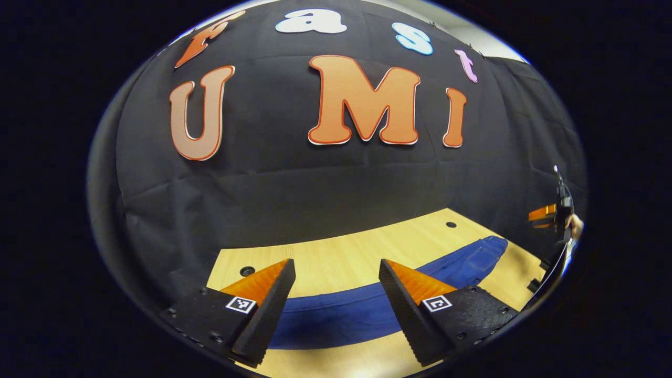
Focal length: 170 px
Compute the depth of the wall at x=315, y=184 in camera coordinates. Measure in centimetres. Digits only.
23.2
Report the depth value at the jeans at x=367, y=310. Measure in centimetres. Digits only.
14.7
For this image, determine the depth of pixel x=308, y=176. Measure in centimetres. Digits only.
22.3
Pixel x=289, y=154 from the wall at x=315, y=184, distance in centimetres? Digits only.
6.0
Tell me the distance between the camera and pixel x=289, y=154. Measure in centimetres. Digits only.
20.0
What's the difference between how far pixel x=284, y=239 is and how far pixel x=411, y=107 is from the camera in centimetres? Digits only.
6.4
quick q: pixel x=367, y=155 farther from cam than pixel x=290, y=264?
Yep.
